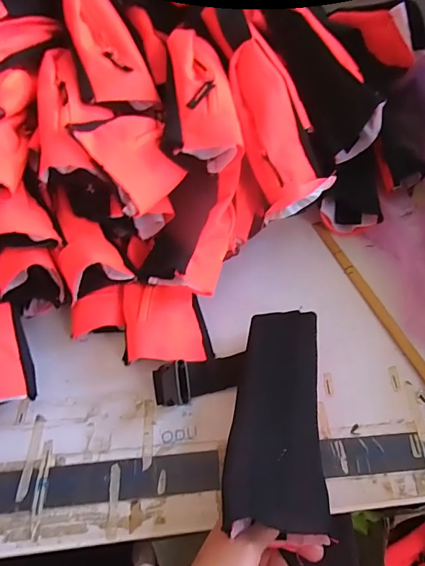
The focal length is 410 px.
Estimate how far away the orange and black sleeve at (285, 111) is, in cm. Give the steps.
Opposite edges: (250, 23), (301, 210)
Real span ≈ 24.6 cm
Span in pixels = sqrt((301 - 250)^2 + (210 - 23)^2) = 194 px
Depth = focal length * real span / span in pixels = 410 * 24.6 / 194 = 52.0 cm
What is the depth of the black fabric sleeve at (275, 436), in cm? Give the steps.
Opposite edges: (275, 312), (275, 528)
Real span ≈ 22.0 cm
Span in pixels = 528 - 312 = 216 px
Depth = focal length * real span / span in pixels = 410 * 22.0 / 216 = 41.8 cm
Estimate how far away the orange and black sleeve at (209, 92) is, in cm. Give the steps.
Opposite edges: (208, 42), (208, 171)
Real span ≈ 16.0 cm
Span in pixels = 171 - 42 = 129 px
Depth = focal length * real span / span in pixels = 410 * 16.0 / 129 = 50.9 cm
